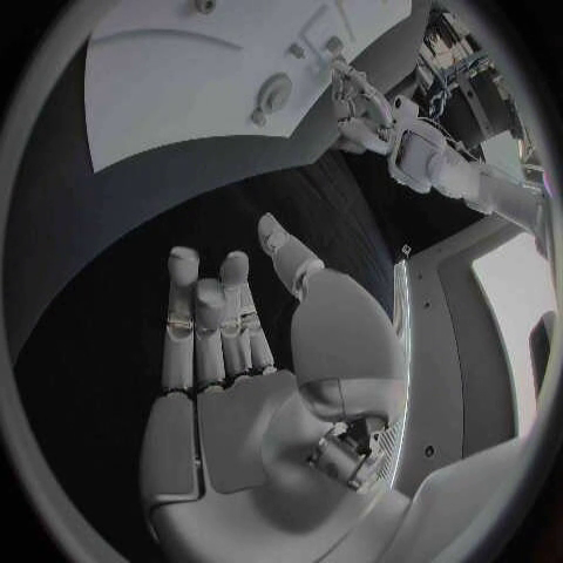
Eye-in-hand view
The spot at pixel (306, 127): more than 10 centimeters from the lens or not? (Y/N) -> Y
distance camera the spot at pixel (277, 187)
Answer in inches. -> 42 inches
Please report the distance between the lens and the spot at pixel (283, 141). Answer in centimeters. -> 34 centimeters
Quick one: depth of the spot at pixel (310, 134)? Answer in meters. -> 0.40 meters
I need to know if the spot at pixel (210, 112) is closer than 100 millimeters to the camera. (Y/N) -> N
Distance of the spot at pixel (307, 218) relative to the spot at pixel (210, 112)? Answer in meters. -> 1.15 meters
